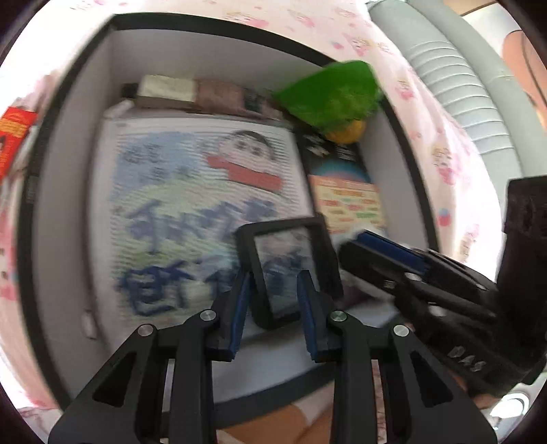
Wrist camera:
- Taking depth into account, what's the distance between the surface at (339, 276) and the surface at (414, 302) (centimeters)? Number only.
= 8.8
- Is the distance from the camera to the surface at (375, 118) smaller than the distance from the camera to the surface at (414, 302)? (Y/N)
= N
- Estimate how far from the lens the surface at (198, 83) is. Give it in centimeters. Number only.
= 14.3
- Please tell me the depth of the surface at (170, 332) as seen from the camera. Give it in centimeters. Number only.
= 6.8
